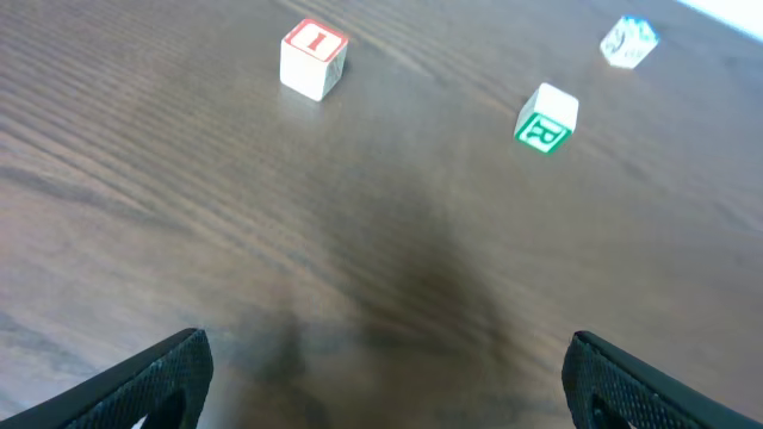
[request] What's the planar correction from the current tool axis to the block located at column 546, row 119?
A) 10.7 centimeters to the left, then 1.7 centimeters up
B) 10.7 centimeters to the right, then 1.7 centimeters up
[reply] B
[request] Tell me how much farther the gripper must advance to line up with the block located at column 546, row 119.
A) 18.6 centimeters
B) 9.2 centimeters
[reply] A
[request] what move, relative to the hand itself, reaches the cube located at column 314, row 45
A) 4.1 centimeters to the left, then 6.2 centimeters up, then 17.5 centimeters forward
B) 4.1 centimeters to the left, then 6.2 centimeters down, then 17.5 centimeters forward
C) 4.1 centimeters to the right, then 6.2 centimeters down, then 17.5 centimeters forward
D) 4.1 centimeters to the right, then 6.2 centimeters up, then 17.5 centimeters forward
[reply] A
